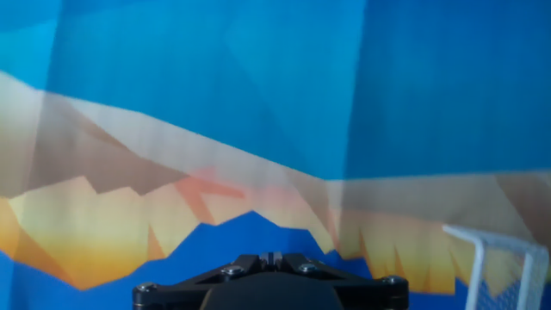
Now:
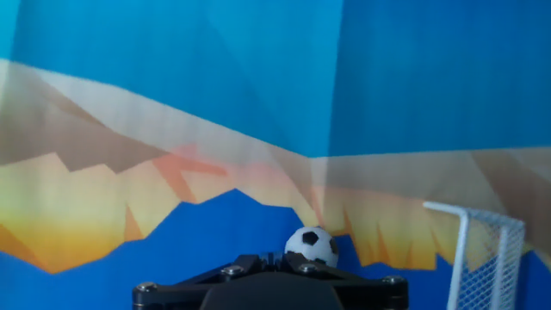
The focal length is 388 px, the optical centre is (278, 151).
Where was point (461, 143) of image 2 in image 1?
[481, 166]
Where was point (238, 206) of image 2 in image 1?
[254, 227]
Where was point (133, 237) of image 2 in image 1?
[155, 256]
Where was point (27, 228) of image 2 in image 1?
[58, 247]
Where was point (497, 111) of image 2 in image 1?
[519, 132]
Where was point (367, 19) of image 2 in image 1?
[383, 41]
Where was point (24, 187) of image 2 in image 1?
[56, 208]
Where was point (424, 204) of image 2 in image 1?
[443, 229]
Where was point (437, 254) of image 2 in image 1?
[457, 278]
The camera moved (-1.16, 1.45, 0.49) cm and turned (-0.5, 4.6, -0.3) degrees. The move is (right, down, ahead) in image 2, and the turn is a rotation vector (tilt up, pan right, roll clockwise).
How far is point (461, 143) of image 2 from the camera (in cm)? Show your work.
Same point in image 1: (481, 166)
Lens distortion: small
Corrected for the turn = (481, 166) rotated by (0.5, -4.6, 0.3) degrees = (443, 163)
Parallax in y = 163 − 143 = 20 px
Pixels from centre = 163 − 151 = 12 px
Depth = (focal length × move down − pixels from centre × move ahead) ÷ parallax = (388 × 1.45 − 12 × 0.49) ÷ 20 = (562.6 − 5.88) ÷ 20 = 556.72 ÷ 20 = 27.8 cm
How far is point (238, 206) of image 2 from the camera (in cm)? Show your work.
Same point in image 1: (254, 227)
Lens distortion: small
Corrected for the turn = (254, 227) rotated by (0.5, -4.6, 0.3) degrees = (222, 224)
Parallax in y = 224 − 206 = 18 px
Pixels from centre = 224 − 151 = 73 px
Depth = (focal length × move down − pixels from centre × move ahead) ÷ parallax = (388 × 1.45 − 73 × 0.49) ÷ 18 = (562.6 − 35.77) ÷ 18 = 526.83 ÷ 18 = 29.3 cm
